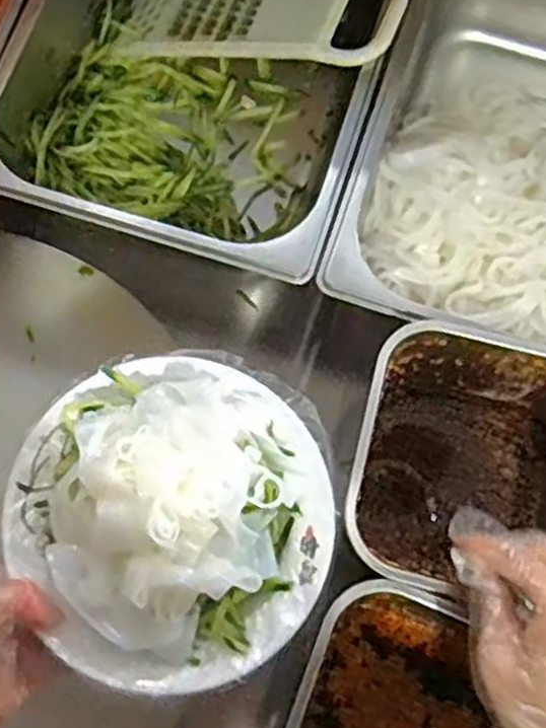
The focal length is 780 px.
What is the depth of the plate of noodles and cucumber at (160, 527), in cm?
43.9
